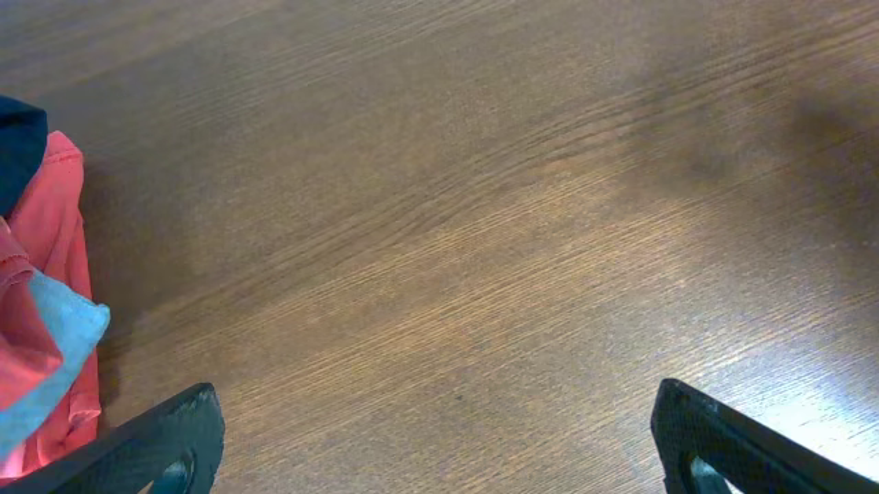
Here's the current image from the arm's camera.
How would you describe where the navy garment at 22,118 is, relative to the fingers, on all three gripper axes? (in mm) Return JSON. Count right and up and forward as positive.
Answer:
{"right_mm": -221, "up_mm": 31, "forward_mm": 169}
